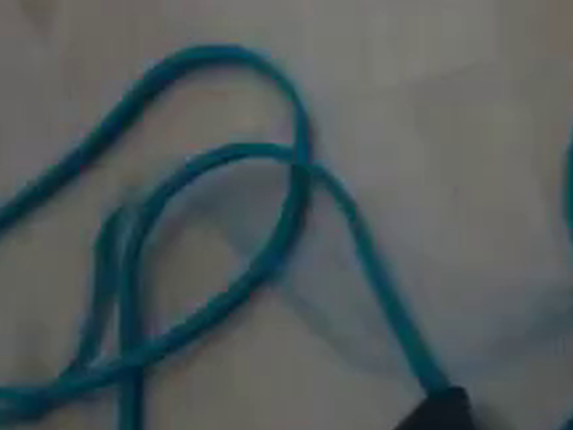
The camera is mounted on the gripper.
Can you tell how far the spot at <356, 131> is from the camera?
[a] 17.9 cm
[b] 12.2 cm
b
Can you tell how far the spot at <17, 211> is from the camera?
[a] 13.8 cm
[b] 7.8 cm
a
Can you tell how far the spot at <521, 86> is from the camera?
[a] 5.5 cm
[b] 2.6 cm
[c] 1.2 cm
[d] 11.5 cm
d
Can you tell how far the spot at <497, 200> is from the camera?
[a] 11.2 cm
[b] 22.8 cm
a
